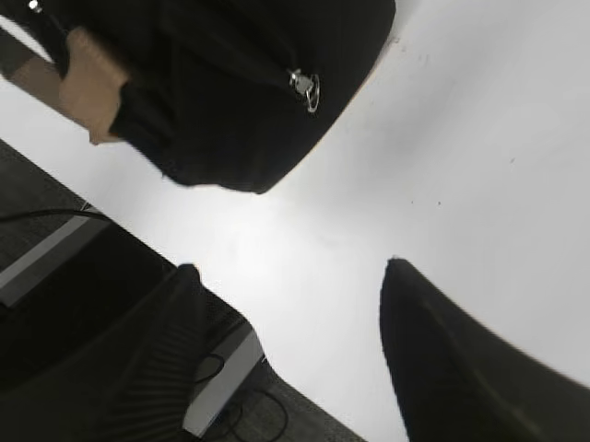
Does the point at (381,118) lie beyond 8 inches of the camera? Answer yes or no.
yes
distance from camera to the point at (420,256) in inches? Leave out the unit.
13.4
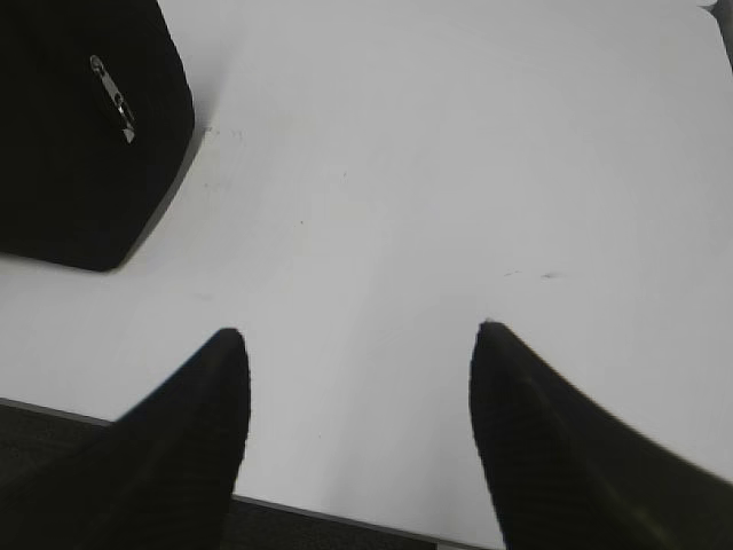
Does the point at (57,108) lie beyond 7.7 inches of the camera? Answer yes or no.
yes
distance from camera to the point at (590,251) in inches? Leave out the unit.
16.3
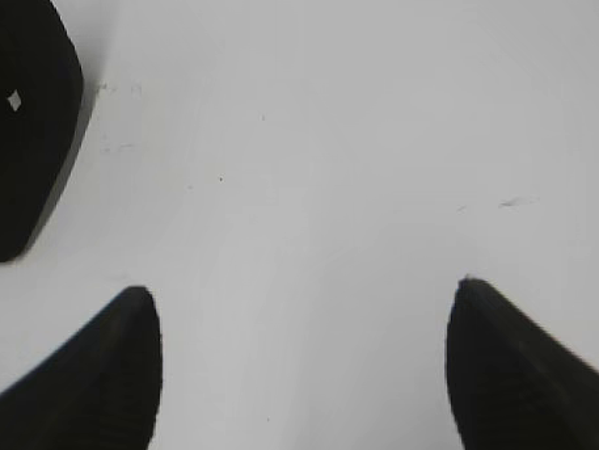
Does the point at (375,386) lie beyond 18 inches of the camera? Answer yes or no.
no
distance from camera to the point at (29,357) in inches? Leave out the unit.
14.3
